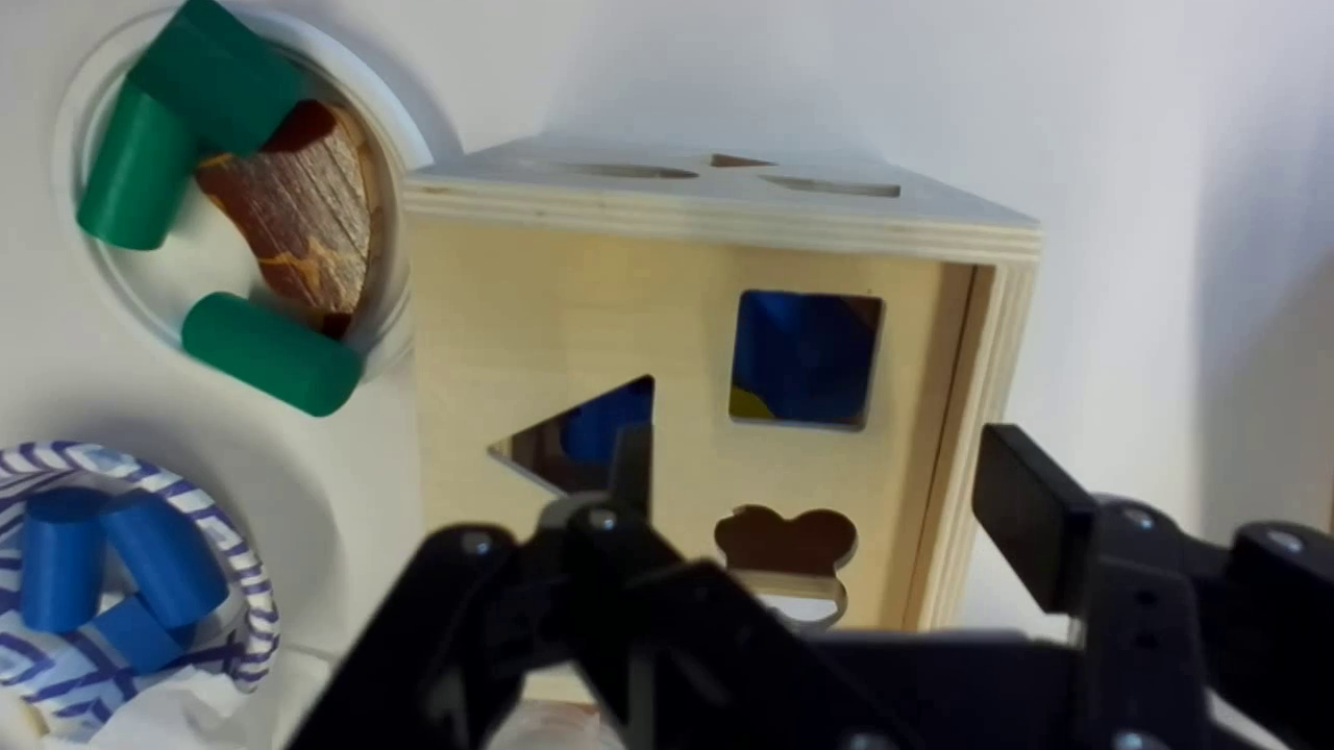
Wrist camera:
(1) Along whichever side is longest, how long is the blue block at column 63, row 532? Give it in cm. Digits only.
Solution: 6.7
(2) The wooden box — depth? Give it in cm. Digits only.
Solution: 16.9
